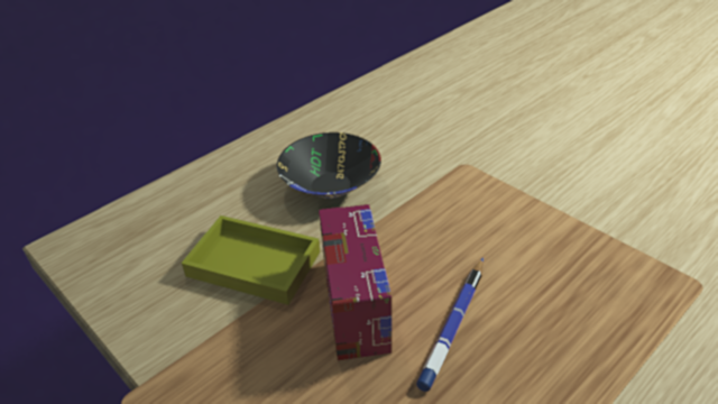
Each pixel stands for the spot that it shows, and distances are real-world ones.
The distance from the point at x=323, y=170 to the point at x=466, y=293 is 0.214 meters.
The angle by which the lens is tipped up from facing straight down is 50 deg.
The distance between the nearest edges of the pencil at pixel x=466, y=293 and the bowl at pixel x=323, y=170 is 0.126 meters.
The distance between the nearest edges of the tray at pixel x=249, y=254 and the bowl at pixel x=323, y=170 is 0.042 meters.
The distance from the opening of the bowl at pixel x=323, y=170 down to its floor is 0.029 meters.
